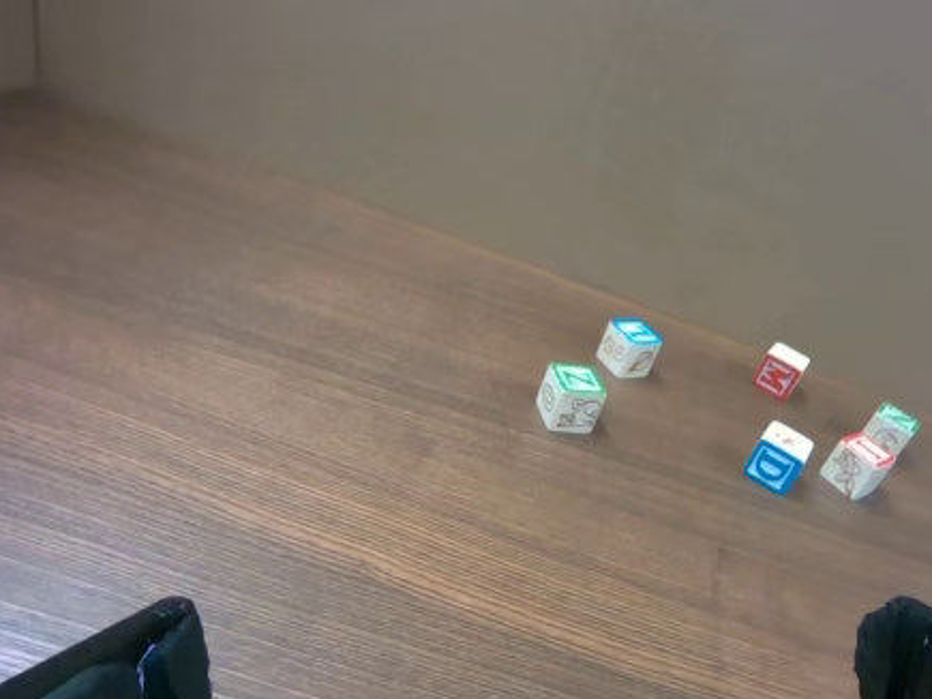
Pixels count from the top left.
> How wide does the hand have to open to take the pale cube at (573, 393), in centimetres? Digits only.
4.1
